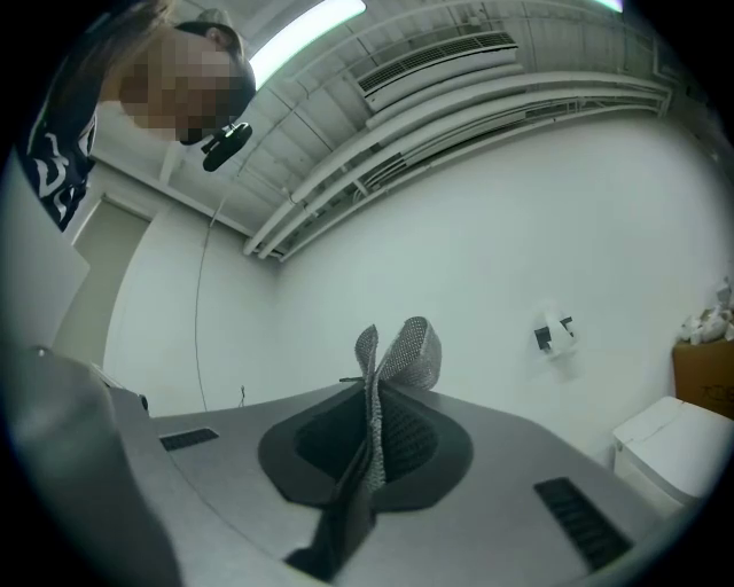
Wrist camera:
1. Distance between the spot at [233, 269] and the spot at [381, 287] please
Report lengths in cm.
about 188 centimetres
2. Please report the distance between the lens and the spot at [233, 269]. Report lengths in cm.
about 183 centimetres
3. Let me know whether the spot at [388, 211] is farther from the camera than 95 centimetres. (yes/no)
yes
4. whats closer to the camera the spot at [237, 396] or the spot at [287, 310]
the spot at [237, 396]
